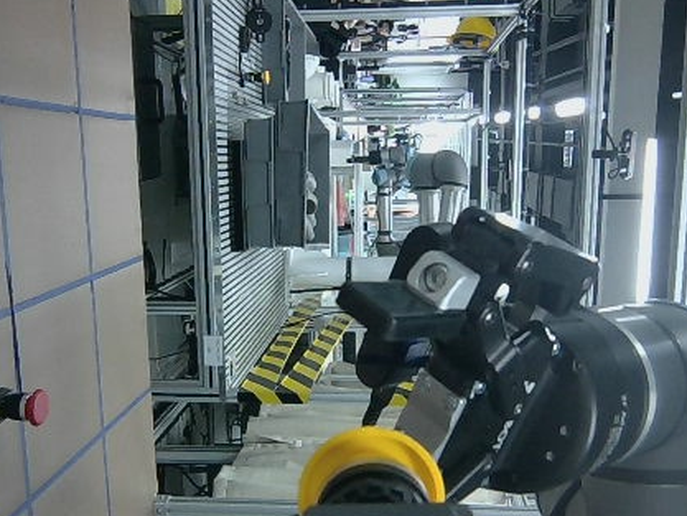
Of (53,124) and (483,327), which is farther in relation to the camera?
(53,124)

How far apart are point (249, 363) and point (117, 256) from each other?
1273 mm

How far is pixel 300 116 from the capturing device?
227.5 centimetres

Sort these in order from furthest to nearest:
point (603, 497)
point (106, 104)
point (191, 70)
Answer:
point (191, 70) > point (106, 104) > point (603, 497)

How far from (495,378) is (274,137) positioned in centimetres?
207.9

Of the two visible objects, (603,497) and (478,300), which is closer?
(478,300)

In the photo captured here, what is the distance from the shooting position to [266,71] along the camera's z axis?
2.60 meters

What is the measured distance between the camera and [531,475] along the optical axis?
0.30 metres

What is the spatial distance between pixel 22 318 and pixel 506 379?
2.592 ft

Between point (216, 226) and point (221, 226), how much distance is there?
0.149 ft

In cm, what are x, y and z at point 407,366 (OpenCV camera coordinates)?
(3.0, 5.0, 35.0)

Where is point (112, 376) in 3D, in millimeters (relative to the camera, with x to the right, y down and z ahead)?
(-371, 191, 1209)

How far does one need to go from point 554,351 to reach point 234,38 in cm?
201.7

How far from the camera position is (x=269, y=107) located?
2.69 meters

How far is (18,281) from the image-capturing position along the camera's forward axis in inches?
35.74

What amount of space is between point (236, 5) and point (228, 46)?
6.53 inches

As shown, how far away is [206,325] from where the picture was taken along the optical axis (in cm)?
204.1

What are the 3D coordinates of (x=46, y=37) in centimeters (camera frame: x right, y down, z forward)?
(-38.0, -28.2, 98.8)

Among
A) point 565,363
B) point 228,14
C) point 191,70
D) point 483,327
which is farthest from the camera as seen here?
point 228,14

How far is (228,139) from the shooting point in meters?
2.12

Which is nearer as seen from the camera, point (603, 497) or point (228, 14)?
point (603, 497)

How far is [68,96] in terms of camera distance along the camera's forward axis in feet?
3.46

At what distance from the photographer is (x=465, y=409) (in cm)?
26.4
